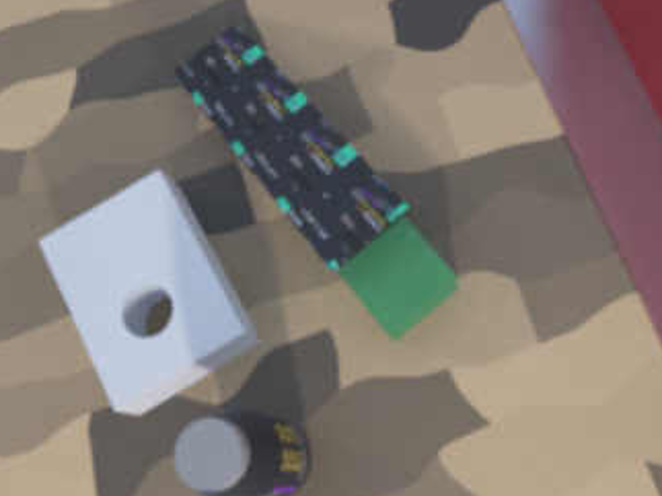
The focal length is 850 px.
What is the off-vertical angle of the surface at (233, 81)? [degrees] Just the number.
76

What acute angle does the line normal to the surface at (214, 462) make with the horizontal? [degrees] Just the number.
90

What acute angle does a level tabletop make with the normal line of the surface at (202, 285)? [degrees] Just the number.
89

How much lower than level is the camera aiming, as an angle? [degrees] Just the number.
72

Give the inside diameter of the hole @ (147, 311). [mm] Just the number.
30

